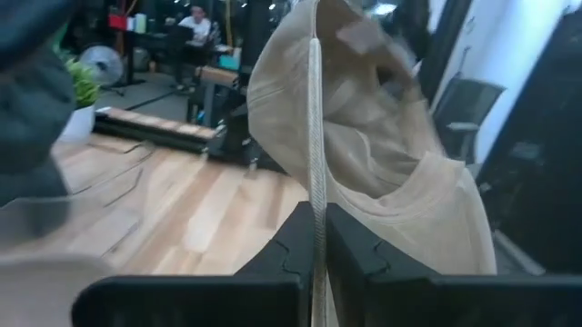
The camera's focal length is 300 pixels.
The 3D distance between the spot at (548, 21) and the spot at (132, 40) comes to 4.75m.
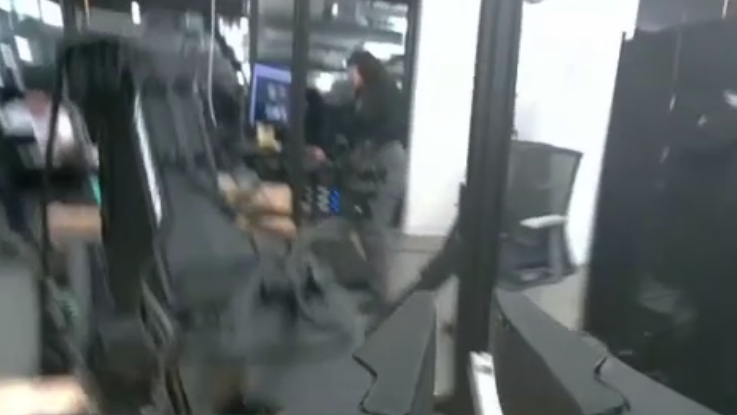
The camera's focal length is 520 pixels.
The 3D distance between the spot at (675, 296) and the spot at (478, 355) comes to 2.26m.
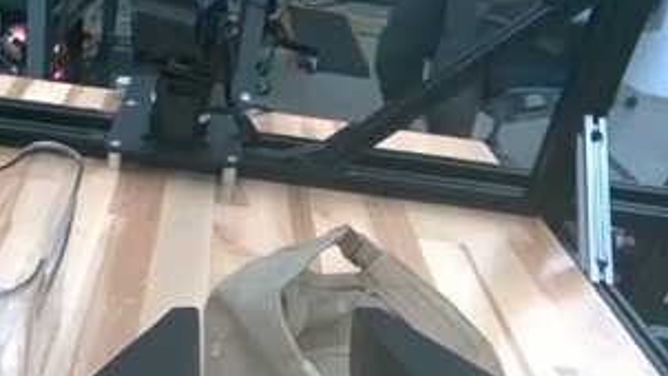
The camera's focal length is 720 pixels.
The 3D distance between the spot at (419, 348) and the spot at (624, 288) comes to 0.75m.
